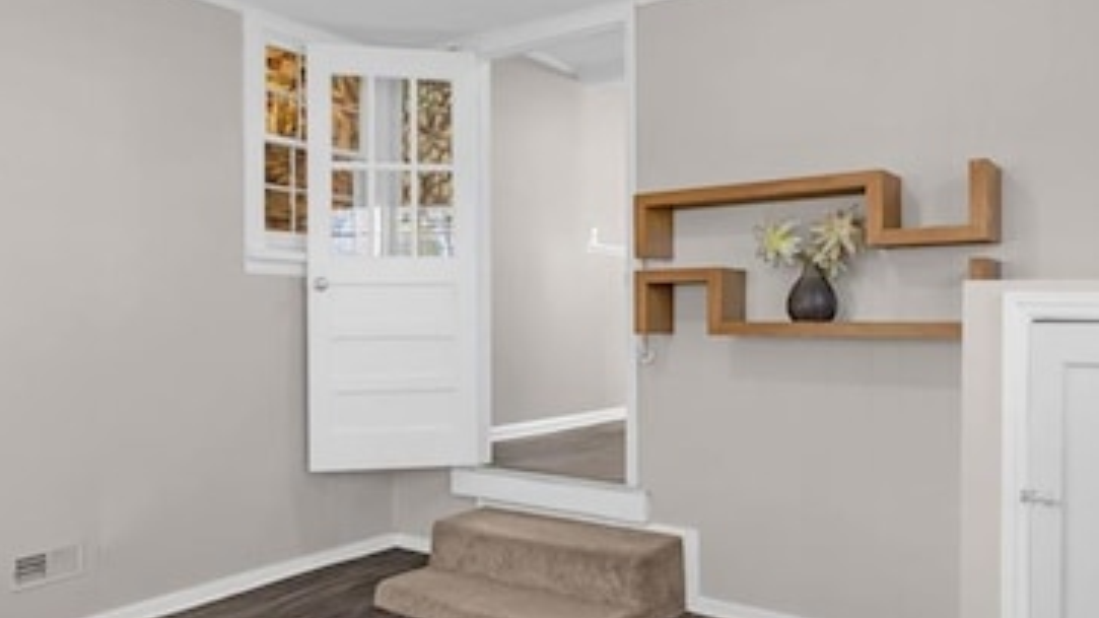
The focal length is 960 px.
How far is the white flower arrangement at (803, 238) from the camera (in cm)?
334.2
